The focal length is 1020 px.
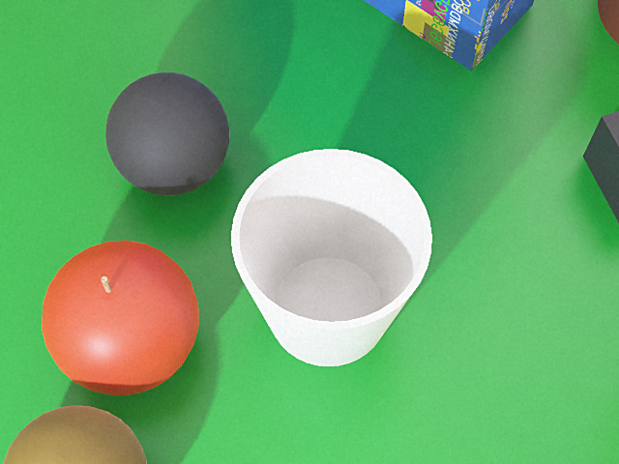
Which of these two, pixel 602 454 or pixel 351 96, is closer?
pixel 602 454

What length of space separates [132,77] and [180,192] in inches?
3.38

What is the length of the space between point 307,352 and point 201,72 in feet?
0.559

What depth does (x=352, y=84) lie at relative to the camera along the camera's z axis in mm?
520

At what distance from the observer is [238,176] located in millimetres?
496

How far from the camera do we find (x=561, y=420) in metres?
0.442

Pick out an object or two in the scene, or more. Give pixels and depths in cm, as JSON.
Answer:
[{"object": "cup", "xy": [331, 251], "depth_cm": 46.8}]

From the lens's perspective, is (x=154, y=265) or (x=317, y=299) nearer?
(x=154, y=265)

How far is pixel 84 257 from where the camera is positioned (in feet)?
1.367

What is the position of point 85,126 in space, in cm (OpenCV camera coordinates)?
(-11.1, -5.3, 50.8)

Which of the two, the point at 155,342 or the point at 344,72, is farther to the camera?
the point at 344,72

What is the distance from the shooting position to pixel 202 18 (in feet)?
1.765

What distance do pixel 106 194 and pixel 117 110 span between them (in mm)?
53

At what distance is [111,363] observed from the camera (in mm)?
403

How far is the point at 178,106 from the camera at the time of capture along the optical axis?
44.7 centimetres

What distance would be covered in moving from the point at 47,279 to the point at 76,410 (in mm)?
93

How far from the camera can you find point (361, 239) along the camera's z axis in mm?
453

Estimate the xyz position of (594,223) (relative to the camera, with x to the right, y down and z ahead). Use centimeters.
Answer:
(13.5, -0.4, 48.5)
